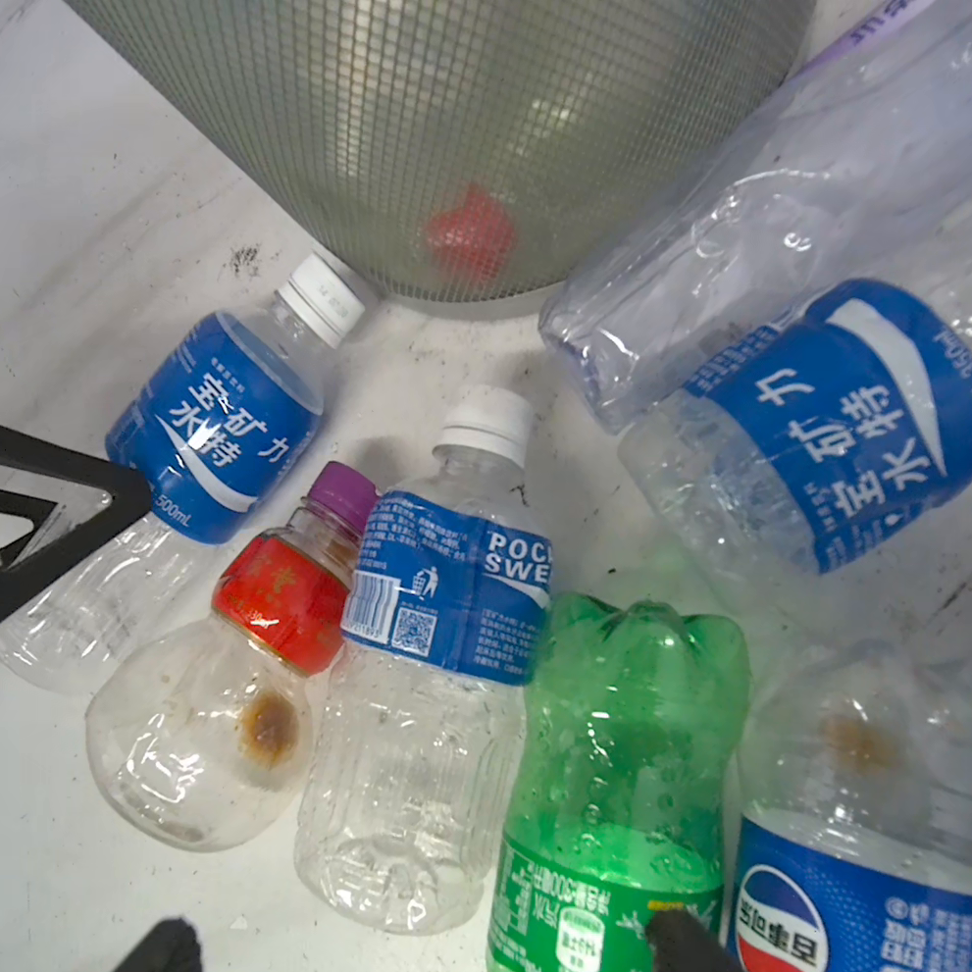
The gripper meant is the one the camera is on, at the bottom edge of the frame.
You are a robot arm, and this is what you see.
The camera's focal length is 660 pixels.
Measured against the claw, the green bottle at column 617, row 795 lies right.
Ignoring sideways offset, the green bottle at column 617, row 795 is ahead of the fingertips along the approach axis by 6.7 cm.
